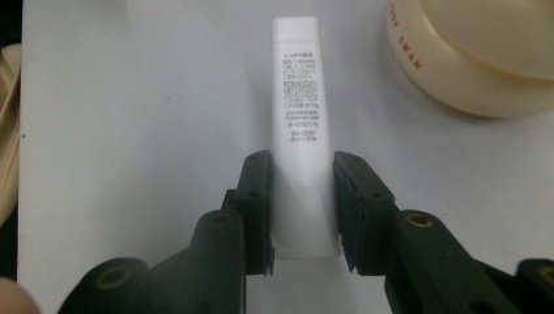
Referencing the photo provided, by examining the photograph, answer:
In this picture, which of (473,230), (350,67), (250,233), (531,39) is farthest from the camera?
(350,67)

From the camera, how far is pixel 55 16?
0.170 metres

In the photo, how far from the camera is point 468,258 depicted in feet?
0.179

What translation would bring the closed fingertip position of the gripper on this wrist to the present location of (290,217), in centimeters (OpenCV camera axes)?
(-0.5, 1.1, -3.0)

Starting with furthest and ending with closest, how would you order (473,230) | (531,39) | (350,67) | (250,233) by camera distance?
(350,67)
(473,230)
(531,39)
(250,233)

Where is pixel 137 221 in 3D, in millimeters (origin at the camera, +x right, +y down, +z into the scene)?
(-66, 31, 135)

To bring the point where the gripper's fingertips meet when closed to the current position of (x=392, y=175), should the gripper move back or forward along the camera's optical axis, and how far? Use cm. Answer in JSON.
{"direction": "forward", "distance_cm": 2.4}

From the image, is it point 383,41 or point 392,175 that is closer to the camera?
point 392,175

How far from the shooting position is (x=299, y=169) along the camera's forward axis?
8.2 cm

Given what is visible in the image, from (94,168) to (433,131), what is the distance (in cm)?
17.1

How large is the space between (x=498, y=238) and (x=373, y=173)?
93 millimetres

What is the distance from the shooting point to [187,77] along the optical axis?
15.5cm

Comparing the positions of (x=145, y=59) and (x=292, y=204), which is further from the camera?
(x=145, y=59)

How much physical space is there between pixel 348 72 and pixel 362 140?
0.128ft

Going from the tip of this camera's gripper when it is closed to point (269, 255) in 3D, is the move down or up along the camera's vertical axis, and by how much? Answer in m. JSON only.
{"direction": "down", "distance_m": 0.021}

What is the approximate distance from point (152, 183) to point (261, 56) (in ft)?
0.290

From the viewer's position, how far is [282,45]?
0.089 meters

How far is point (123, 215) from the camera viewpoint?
0.136 meters

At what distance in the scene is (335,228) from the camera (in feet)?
0.274

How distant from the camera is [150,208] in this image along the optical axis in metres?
0.136

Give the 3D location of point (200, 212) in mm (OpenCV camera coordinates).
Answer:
(-36, 27, 135)

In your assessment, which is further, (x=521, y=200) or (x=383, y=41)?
(x=383, y=41)

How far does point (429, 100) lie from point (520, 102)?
37 mm

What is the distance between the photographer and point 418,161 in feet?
0.452

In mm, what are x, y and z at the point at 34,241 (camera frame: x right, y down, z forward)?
(-115, 40, 134)

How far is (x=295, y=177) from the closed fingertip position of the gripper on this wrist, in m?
0.030

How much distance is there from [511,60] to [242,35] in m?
0.125
